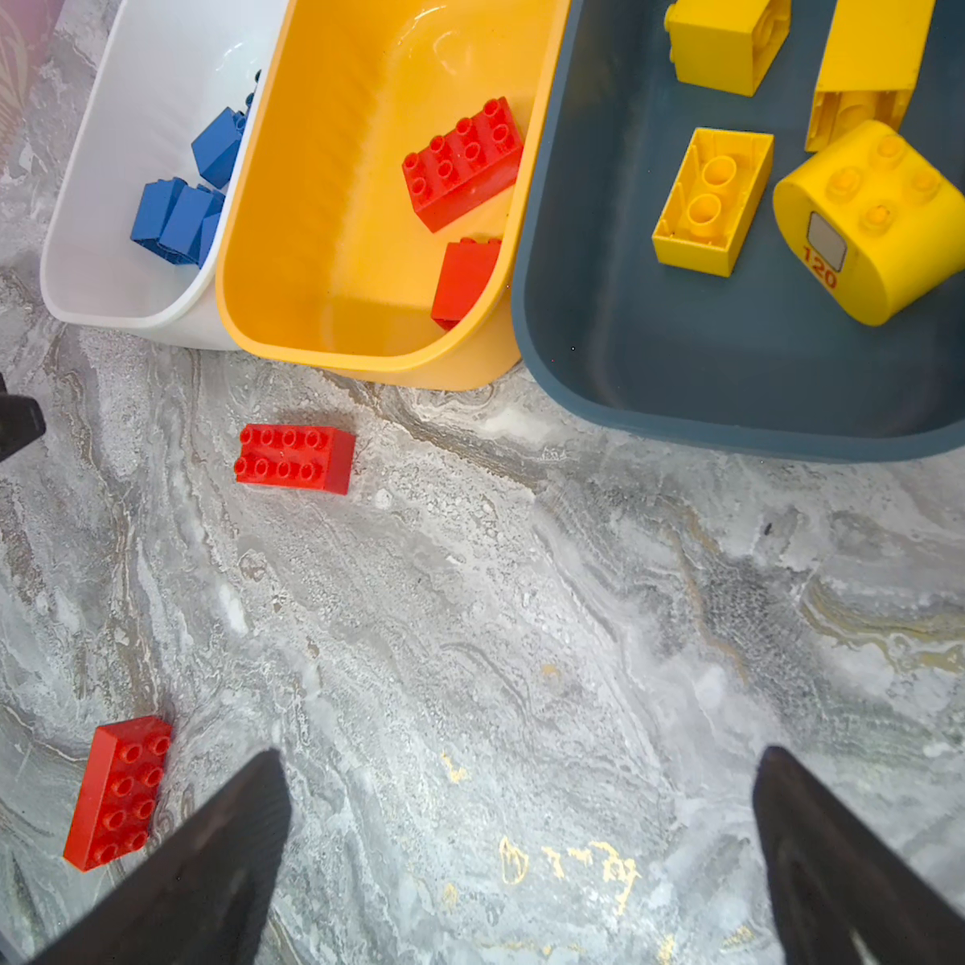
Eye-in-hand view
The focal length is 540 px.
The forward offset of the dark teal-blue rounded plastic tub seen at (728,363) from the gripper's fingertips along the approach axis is 16 cm.
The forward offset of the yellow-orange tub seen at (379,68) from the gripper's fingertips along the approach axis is 34 cm.
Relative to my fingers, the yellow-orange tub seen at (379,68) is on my left.
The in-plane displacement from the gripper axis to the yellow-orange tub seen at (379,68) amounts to 8 cm left and 14 cm up.
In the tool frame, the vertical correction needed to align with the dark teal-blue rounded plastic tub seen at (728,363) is 2 cm up.
